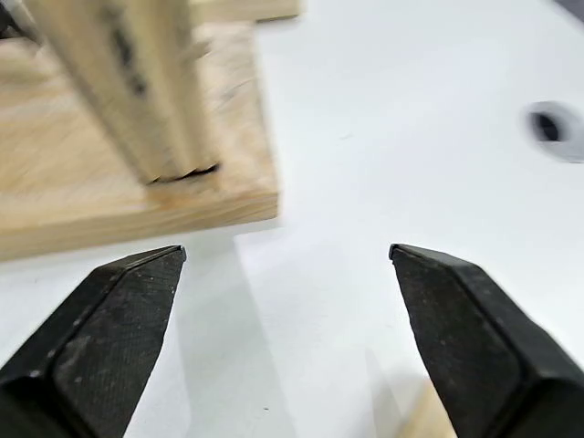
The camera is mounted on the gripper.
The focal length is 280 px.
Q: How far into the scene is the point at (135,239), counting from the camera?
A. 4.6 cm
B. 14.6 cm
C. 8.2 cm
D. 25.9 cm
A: B
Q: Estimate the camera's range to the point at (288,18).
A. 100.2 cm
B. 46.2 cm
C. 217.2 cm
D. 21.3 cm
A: D
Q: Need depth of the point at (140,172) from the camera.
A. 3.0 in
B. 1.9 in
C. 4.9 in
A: C
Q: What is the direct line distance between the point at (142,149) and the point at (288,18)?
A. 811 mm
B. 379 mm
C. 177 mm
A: C
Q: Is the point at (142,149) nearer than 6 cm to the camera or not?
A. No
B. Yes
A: A
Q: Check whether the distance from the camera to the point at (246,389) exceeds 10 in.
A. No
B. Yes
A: A
